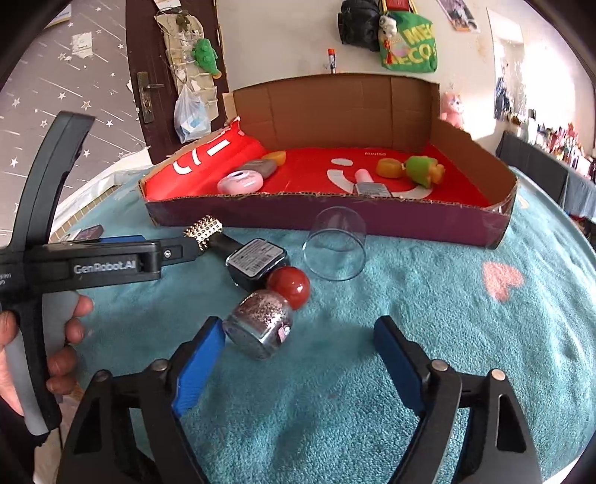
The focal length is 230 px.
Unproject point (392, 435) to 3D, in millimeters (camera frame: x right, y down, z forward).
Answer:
(42, 80, 74)

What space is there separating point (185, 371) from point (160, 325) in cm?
8.6

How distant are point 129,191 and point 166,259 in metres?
0.422

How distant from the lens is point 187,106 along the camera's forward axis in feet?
2.683

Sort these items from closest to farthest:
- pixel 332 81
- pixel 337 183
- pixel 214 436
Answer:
pixel 214 436 → pixel 337 183 → pixel 332 81

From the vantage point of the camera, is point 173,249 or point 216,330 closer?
point 216,330

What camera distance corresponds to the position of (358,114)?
0.318 metres

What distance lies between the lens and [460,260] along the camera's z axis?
148 mm

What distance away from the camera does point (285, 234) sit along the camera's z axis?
0.194 m

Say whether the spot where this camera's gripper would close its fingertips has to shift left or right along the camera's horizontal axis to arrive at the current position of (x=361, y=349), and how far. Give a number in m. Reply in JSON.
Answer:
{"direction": "right", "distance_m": 0.032}

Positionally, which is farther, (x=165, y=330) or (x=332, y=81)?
(x=332, y=81)

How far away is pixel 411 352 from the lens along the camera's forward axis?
2.97 inches

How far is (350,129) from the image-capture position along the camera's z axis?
341mm

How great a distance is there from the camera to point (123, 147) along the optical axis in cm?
57.5

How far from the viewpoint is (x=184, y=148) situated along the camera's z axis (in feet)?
0.849

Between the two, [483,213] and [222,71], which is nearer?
[483,213]

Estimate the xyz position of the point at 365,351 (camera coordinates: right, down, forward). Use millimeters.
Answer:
(36, 49, 111)

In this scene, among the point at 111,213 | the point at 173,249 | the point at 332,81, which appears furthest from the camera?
the point at 111,213

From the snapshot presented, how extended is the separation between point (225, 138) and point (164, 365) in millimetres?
382

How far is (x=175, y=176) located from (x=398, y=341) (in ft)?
0.971

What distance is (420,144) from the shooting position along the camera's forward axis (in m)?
0.319

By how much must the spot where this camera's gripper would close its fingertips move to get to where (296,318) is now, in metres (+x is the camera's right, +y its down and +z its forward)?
(-0.002, -0.001, 0.002)

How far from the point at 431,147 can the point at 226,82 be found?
145.8 cm

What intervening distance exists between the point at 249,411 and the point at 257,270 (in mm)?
82

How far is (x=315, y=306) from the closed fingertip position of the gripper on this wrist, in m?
0.014

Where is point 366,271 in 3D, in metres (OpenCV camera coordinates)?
(0.047, 0.009, 0.152)

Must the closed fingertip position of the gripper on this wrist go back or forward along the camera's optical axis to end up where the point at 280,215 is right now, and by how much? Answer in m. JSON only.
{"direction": "forward", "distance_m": 0.052}
